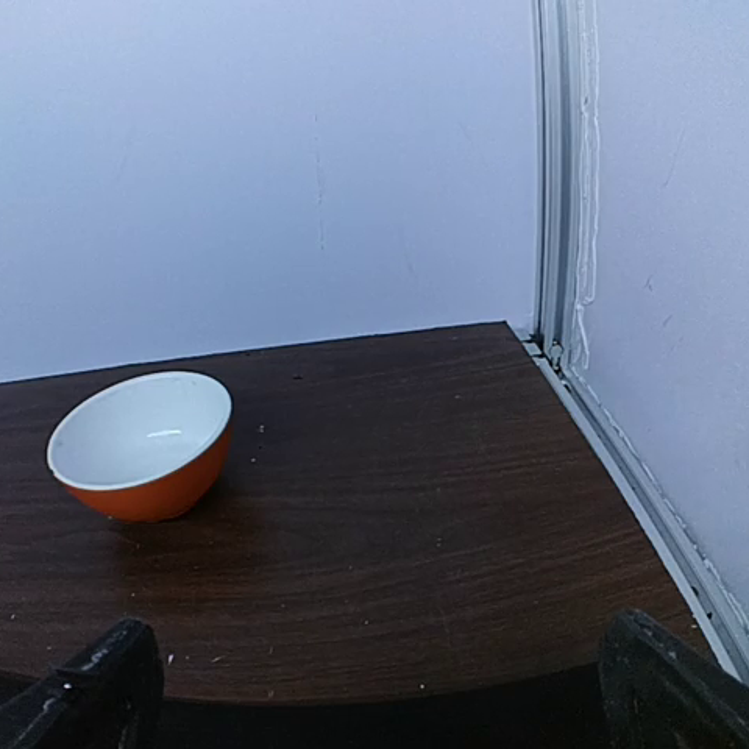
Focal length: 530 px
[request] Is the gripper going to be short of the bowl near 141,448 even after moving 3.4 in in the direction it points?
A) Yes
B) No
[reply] A) Yes
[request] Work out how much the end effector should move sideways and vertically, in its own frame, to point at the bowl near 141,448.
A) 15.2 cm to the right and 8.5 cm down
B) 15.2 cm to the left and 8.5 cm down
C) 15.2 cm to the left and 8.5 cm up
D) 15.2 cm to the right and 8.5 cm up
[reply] B) 15.2 cm to the left and 8.5 cm down
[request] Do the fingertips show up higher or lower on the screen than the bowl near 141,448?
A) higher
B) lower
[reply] B) lower
